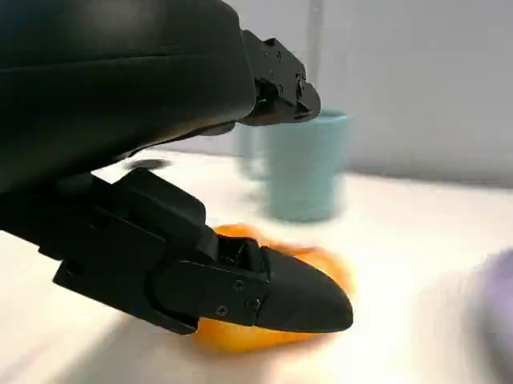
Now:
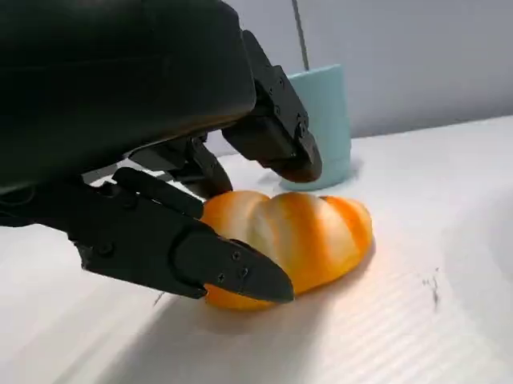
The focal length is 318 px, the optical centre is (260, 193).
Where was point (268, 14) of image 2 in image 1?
[289, 38]
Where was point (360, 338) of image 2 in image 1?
out of view
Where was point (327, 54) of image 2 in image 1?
[333, 91]
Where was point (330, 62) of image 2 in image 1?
[334, 99]
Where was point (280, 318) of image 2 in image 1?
[253, 357]
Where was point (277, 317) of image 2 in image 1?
[251, 355]
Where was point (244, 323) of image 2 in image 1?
[219, 355]
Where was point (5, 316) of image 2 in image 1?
out of view
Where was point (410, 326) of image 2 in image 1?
out of view
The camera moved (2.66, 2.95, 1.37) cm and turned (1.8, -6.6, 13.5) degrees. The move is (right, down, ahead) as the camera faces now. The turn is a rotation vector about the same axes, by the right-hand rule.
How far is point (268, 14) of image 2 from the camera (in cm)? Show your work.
Same point in image 1: (289, 38)
Lens distortion: small
Without the rotation = (289, 38) rotated by (-1.8, 6.6, -13.5) degrees = (289, 42)
Parallax in y = 42 − 14 = 28 px
Pixels from centre = 42 − 193 = -151 px
Depth = (focal length × move down − pixels from centre × move ahead) / parallax = (318 × 2.95 − (-151) × 1.37) / 28 = (938.1 − (-206.87)) / 28 = 1144.97 / 28 = 40.9 cm
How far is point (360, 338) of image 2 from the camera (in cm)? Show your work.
Same point in image 1: out of view, so can't triangulate
Depth by eye ≈ 12.5 cm
